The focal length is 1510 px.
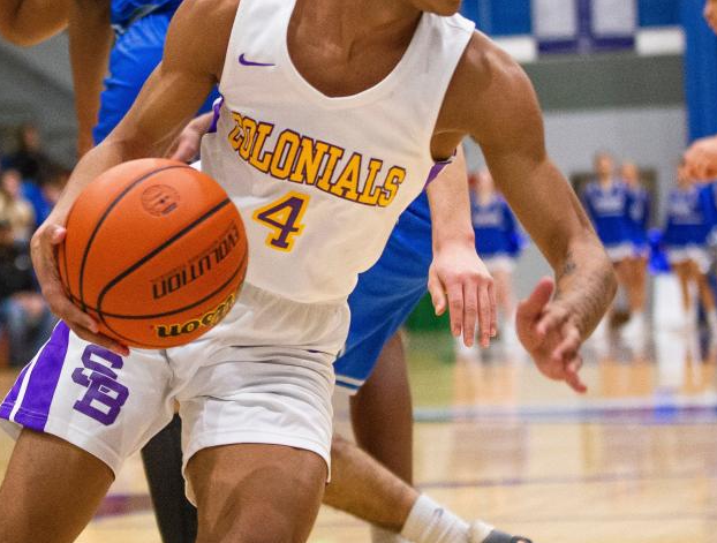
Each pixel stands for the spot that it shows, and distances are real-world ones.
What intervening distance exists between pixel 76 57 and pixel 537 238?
160 centimetres

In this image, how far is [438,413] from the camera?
28.7 ft

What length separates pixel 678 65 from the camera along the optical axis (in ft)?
66.2

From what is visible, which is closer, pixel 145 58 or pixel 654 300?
pixel 145 58

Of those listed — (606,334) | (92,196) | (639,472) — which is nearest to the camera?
(92,196)

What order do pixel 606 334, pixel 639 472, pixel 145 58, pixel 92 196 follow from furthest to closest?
pixel 606 334, pixel 639 472, pixel 145 58, pixel 92 196

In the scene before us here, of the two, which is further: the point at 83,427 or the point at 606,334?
the point at 606,334

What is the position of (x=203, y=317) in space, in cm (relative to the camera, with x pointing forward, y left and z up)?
(256, 26, -8)

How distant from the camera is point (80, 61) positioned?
3814 millimetres

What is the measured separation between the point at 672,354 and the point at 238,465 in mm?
10864

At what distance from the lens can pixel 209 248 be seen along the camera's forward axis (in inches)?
99.6

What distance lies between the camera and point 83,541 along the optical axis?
16.0 ft

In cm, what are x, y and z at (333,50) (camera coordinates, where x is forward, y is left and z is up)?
(277, 5, 41)

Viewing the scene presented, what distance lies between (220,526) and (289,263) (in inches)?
20.2

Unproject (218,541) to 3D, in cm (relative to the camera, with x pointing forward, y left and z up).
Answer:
(259, 24, -46)

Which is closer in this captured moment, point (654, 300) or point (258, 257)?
point (258, 257)

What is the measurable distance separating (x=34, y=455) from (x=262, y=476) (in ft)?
1.45

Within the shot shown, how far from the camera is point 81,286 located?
253cm

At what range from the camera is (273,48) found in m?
2.73

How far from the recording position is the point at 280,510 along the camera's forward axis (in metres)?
2.61

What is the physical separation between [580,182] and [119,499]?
15.1 m

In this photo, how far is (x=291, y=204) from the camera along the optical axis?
110 inches

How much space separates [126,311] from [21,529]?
1.66 feet
